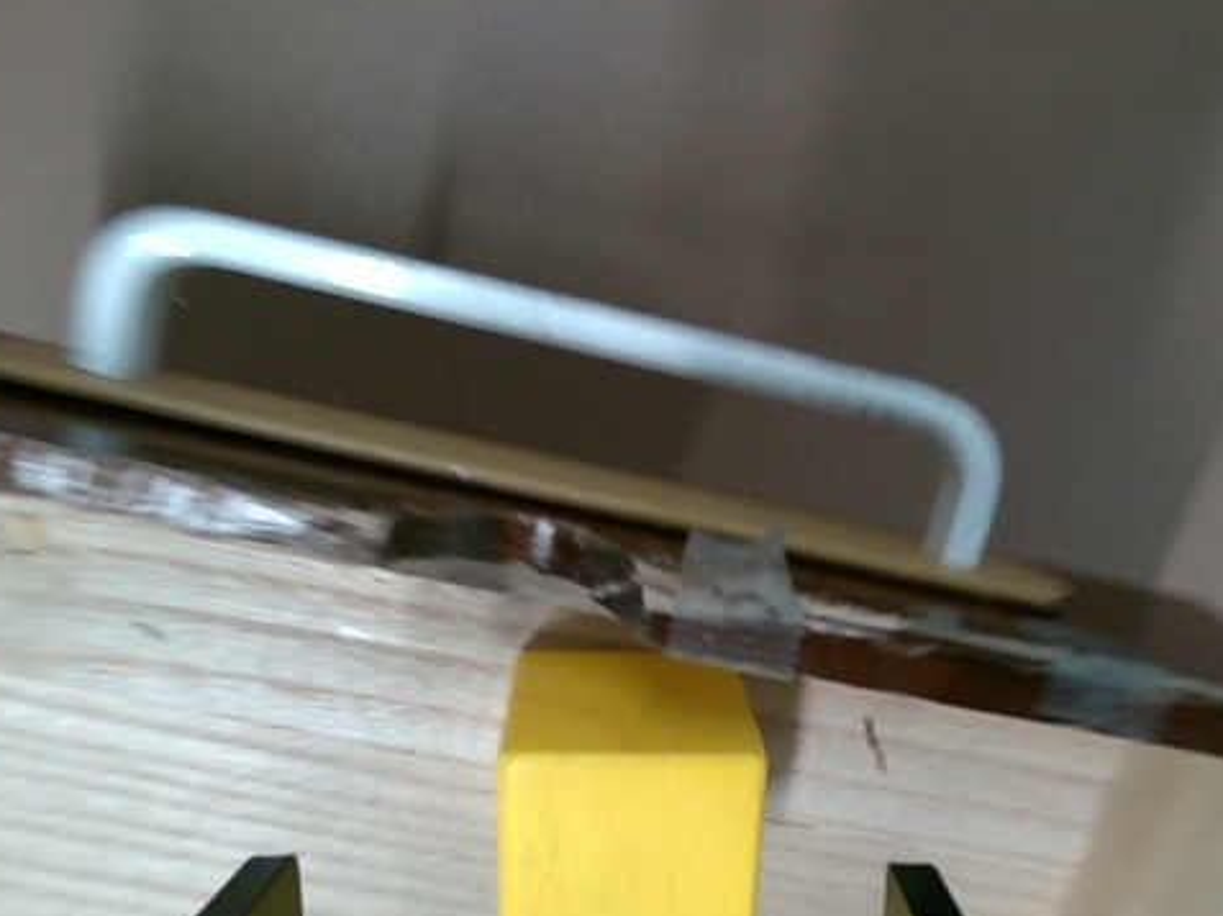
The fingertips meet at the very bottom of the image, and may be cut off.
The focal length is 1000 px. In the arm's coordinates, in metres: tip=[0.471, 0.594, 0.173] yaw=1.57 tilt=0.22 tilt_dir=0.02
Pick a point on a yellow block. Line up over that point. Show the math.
Yellow block: at (629, 824)
Spot straight below the gripper: (607, 820)
Offset right in the image ≈ 0.004 m
Offset up in the image ≈ -0.002 m
Image right, in the arm's axes = (cos(yaw), sin(yaw)) = (cos(1.57), sin(1.57)) = (0.001, 1.000)
Image up, in the arm's axes = (-sin(yaw), cos(yaw)) = (-1.000, 0.001)
Move = offset right × image right + offset up × image up = 0.004 × (0.001, 1.000) + (-0.002) × (-1.000, 0.001) = (0.002, 0.004) m
Goal = tip + move = (0.471, 0.594) + (0.002, 0.004) = (0.473, 0.598) m
Length of the move = √(0.002² + 0.004²) = 0.004 m
Lined up before the move (within 0.02 m)? 0.004 < 0.02, so yes
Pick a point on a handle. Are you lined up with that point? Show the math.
Handle: at (134, 255)
Spot straight below the gripper: (607, 820)
Offset right in the image ≈ -0.079 m
Offset up in the image ≈ 0.099 m
Image right, in the arm's axes = (cos(yaw), sin(yaw)) = (cos(1.57), sin(1.57)) = (0.001, 1.000)
Image up, in the arm's axes = (-sin(yaw), cos(yaw)) = (-1.000, 0.001)
Move = offset right × image right + offset up × image up = -0.079 × (0.001, 1.000) + 0.099 × (-1.000, 0.001) = (-0.099, -0.079) m
Goal = tip + move = (0.471, 0.594) + (-0.099, -0.079) = (0.372, 0.515) m
Length of the move = √((-0.099)² + (-0.079)²) = 0.127 m
Lined up (within 0.02 m)? 0.127 ≥ 0.02, so no
